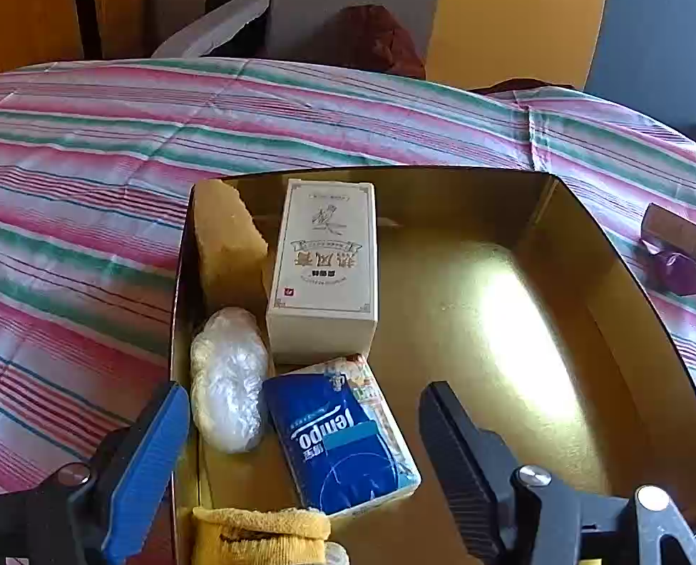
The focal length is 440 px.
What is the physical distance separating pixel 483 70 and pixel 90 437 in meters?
0.99

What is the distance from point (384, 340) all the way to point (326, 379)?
65mm

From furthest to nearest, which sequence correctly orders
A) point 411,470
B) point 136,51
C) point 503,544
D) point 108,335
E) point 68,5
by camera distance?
point 136,51 > point 68,5 > point 108,335 > point 411,470 > point 503,544

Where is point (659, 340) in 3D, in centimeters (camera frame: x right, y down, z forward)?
(19.8, 3.8, 22.4)

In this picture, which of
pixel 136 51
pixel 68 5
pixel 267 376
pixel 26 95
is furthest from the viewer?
pixel 136 51

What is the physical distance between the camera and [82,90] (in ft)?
1.46

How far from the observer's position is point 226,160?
0.36 m

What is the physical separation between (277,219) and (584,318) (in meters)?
0.23

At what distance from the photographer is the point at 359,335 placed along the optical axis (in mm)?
209

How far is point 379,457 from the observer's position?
0.610ft

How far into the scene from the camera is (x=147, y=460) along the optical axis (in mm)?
83

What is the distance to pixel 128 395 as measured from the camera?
216mm

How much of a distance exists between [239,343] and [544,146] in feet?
1.34

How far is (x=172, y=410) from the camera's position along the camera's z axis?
101 mm

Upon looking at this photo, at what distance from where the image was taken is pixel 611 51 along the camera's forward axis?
2.534 feet

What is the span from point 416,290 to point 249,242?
0.12 metres

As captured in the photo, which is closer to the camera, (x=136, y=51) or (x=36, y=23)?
(x=36, y=23)

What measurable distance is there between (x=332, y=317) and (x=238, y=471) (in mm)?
90

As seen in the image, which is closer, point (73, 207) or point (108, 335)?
point (108, 335)

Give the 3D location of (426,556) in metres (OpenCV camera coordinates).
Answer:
(0.042, 0.133, 0.183)

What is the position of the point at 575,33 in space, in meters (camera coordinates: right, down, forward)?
(0.527, -0.546, 0.770)

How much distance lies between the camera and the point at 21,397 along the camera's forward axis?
0.650ft

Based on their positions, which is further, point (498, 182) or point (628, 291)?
point (498, 182)
